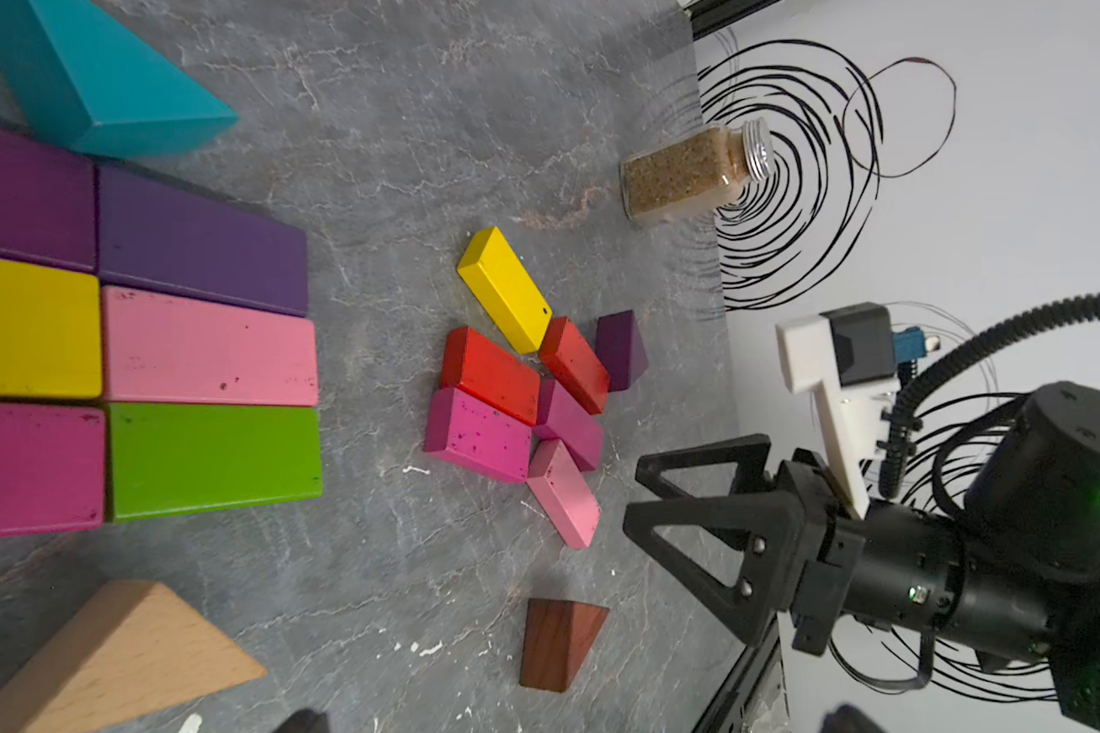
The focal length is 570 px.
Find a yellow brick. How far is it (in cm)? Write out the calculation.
Location: (489, 267)
Edge pixels: (472, 241), (541, 344)
Size in the image = √((541 - 472)² + (344 - 241)²) = 124 px
Actual size ≈ 6.4 cm
Distance from the camera = focal length · actual size / size in the image = 570 · 6.4 / 124 = 29.4 cm
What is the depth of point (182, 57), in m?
0.185
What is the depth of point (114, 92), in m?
0.142
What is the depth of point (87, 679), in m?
0.125
